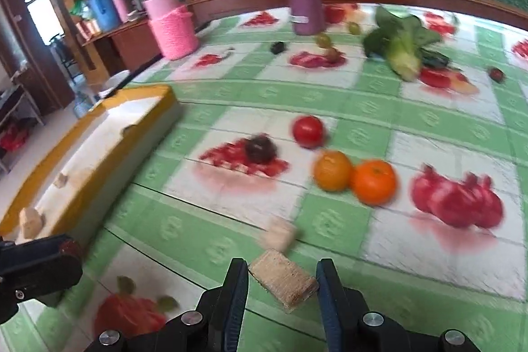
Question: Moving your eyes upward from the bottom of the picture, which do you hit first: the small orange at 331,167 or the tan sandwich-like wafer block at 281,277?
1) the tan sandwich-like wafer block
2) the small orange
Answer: 1

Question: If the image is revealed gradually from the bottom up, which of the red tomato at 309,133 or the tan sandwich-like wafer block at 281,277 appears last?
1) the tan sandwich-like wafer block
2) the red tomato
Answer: 2

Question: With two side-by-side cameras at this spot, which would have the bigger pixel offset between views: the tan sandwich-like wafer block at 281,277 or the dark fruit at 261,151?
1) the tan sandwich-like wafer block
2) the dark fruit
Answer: 1

